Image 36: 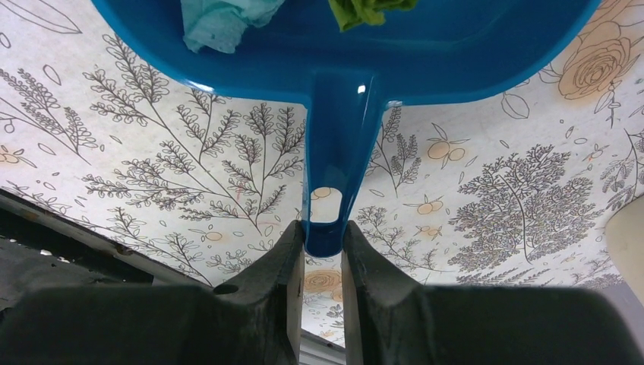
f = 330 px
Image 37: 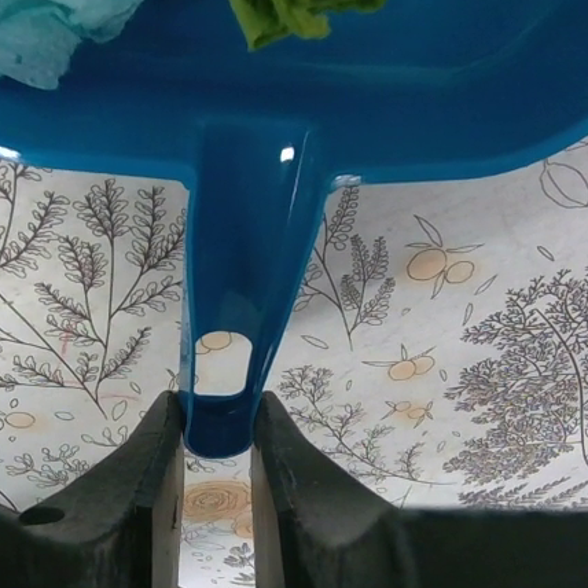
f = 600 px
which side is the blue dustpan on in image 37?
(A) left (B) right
(B)

